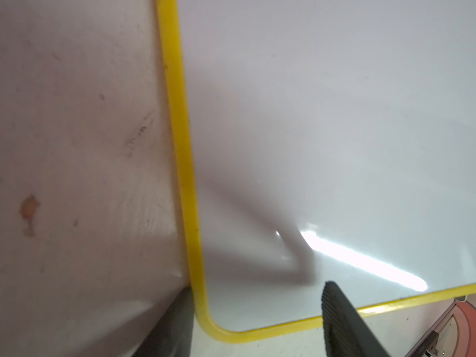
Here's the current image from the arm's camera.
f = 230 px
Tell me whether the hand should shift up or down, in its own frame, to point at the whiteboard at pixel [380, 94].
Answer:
Up
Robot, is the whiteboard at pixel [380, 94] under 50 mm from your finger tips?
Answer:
Nope
